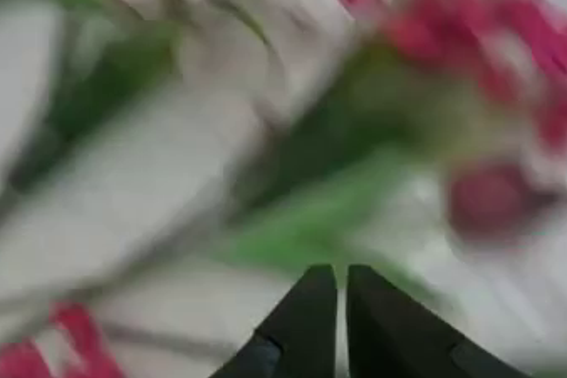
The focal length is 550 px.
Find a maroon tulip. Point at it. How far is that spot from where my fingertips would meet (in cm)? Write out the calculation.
Where the fingertips would meet: at (345, 283), depth ~ 10.9 cm
Maroon tulip: at (497, 202), depth ~ 21.6 cm
Ahead = object depth - fingertip depth = 21.6 - 10.9 = 10.7 cm
Right of the fingertips ~ 7.1 cm
Down from the fingertips ~ -1.4 cm
Straight-line distance = sqrt(ahead**2 + right**2 + down**2) = sqrt(10.7**2 + 7.1**2 + (-1.4)**2) = 12.9 cm
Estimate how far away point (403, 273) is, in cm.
24.3
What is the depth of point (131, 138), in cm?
30.0
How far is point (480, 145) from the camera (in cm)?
23.8
